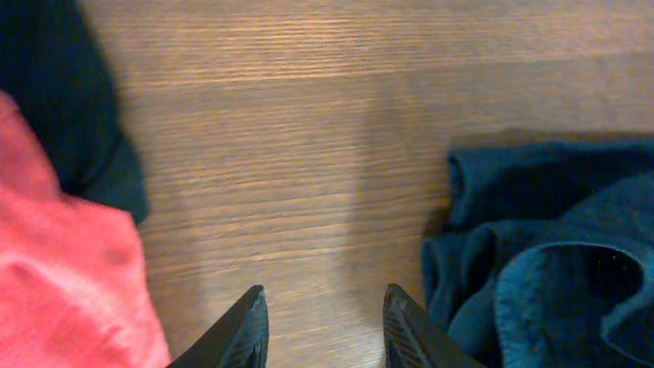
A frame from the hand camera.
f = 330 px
**Question:** For alignment with the navy cloth at [55, 78], how much vertical motion in the tool frame does the gripper need? Roughly is fine. Write numbers in words.
**Answer:** Up: five centimetres

**Question:** If the gripper were to line up with the navy cloth at [55, 78], would it shift left or right?
**Answer:** Left

**Question:** How far ahead of the fingertips is the navy cloth at [55, 78], measured along the gripper's pointing direction? Roughly is fine. Write numbers in words.
**Answer:** Nine centimetres

